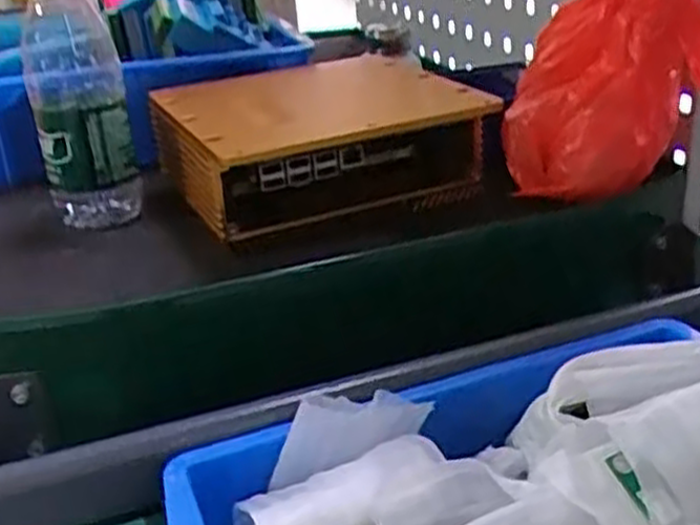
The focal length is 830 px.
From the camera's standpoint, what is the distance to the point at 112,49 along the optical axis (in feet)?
1.65

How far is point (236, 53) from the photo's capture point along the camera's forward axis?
599 mm

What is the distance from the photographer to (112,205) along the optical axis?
21.96 inches

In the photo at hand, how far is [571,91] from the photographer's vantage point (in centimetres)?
50.1

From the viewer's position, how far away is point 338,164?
0.49m

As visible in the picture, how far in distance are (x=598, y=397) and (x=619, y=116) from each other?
0.21 metres

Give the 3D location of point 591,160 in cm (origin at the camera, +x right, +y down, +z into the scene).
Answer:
(14.6, -6.2, 50.2)

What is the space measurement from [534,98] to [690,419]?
0.27m

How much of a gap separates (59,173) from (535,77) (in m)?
0.31

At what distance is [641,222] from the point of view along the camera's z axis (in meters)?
0.56

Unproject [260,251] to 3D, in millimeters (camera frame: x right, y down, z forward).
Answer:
(-54, -7, 502)

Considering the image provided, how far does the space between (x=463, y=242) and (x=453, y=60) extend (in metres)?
0.36

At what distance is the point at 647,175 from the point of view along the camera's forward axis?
52.8 centimetres

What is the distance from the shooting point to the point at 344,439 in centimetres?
38.4

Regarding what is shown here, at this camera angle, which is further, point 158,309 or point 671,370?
point 158,309

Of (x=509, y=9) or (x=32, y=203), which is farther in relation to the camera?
(x=509, y=9)

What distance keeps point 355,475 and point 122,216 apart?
0.29 metres

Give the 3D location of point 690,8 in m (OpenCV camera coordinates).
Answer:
(0.191, -0.143, 0.466)

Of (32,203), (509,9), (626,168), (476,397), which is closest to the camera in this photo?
(476,397)

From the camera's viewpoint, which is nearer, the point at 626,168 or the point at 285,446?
the point at 285,446

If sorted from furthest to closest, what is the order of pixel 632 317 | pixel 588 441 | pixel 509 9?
pixel 509 9, pixel 632 317, pixel 588 441

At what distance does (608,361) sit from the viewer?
36.2 centimetres

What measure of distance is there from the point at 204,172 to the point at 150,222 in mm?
114
